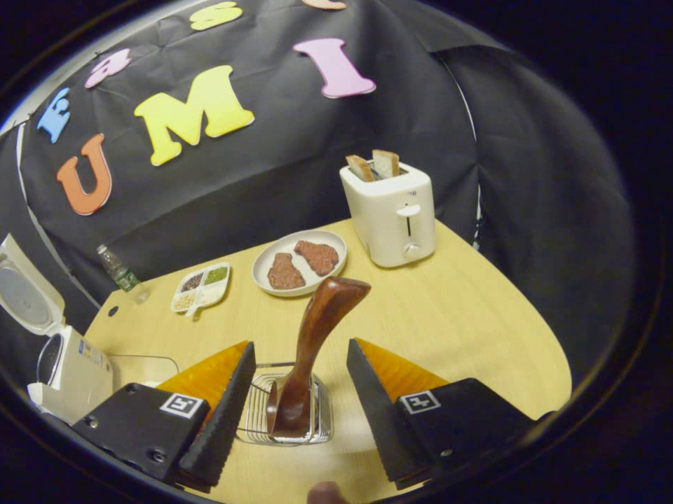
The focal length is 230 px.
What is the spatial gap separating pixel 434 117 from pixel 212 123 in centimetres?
70.7

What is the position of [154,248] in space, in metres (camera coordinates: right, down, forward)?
(-0.624, -0.020, 0.593)

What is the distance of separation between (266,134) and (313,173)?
0.188 m

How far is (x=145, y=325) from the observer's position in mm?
376

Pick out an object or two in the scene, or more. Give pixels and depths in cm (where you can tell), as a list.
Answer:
- divided dish [200,286]: 46.0 cm
- bottle [120,274]: 39.5 cm
- wire chopstick holder [322,411]
- dark wooden spoon [309,349]: 13.1 cm
- cooker [70,375]

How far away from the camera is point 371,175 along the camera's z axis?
1.183ft

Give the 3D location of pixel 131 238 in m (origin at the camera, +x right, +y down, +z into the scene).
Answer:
(-0.715, -0.063, 0.547)

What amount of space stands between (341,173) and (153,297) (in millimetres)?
629

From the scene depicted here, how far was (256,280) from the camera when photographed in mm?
407

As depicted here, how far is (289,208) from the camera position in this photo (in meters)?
0.648

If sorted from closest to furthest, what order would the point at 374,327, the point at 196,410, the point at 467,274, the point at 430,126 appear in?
the point at 196,410 → the point at 374,327 → the point at 467,274 → the point at 430,126

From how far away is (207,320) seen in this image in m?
0.369

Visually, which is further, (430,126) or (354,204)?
(430,126)

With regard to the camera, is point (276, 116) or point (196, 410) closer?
point (196, 410)

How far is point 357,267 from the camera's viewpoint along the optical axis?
0.414 m

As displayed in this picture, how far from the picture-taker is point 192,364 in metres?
0.276

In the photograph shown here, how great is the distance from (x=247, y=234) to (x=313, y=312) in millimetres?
607

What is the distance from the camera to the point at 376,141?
59.5cm
